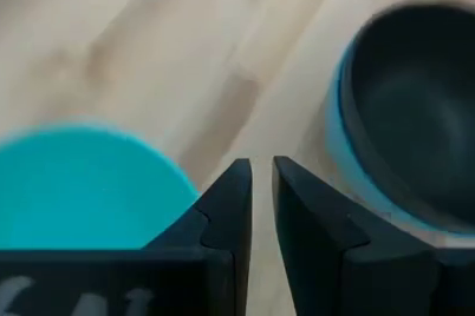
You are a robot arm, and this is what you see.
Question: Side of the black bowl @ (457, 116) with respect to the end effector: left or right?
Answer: right

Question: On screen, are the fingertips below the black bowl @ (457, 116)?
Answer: yes

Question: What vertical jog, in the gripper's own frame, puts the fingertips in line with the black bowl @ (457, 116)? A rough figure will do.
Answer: down: 4 centimetres

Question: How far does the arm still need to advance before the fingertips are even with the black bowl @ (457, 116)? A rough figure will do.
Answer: 16 centimetres

